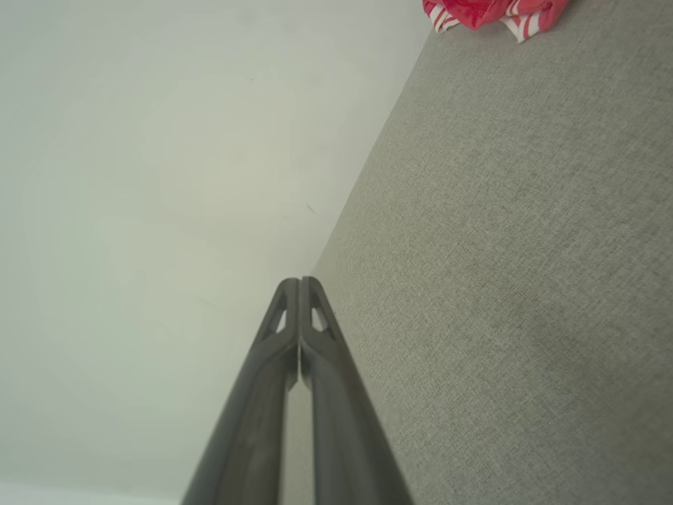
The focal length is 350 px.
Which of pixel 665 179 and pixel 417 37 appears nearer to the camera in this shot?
pixel 665 179

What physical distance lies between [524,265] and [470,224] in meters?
0.06

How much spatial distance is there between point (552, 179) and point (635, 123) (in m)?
0.04

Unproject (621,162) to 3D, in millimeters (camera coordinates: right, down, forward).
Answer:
(126, -40, 159)

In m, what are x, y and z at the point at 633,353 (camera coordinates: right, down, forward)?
(0.112, 0.038, 0.130)

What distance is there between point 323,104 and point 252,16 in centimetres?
14.5

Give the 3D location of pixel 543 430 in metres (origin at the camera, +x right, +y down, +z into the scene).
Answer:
(0.090, 0.077, 0.147)

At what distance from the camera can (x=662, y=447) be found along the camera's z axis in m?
0.11

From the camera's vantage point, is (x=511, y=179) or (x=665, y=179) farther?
(x=511, y=179)

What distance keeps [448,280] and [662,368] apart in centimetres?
12.1

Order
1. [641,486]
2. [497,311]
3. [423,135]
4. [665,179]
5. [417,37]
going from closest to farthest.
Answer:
[641,486] < [665,179] < [497,311] < [423,135] < [417,37]

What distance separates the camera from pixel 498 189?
8.70 inches

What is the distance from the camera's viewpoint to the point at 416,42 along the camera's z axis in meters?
0.52

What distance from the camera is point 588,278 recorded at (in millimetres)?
154

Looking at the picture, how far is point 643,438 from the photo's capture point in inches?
4.64

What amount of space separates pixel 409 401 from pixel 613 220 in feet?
0.49

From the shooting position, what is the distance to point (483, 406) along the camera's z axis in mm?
174

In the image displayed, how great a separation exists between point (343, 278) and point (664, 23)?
302 mm

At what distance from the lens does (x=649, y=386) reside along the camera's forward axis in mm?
122

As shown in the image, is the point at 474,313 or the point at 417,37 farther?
the point at 417,37

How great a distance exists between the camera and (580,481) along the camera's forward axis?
0.422ft

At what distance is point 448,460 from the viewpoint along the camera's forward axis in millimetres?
180

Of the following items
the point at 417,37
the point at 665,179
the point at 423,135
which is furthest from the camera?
the point at 417,37
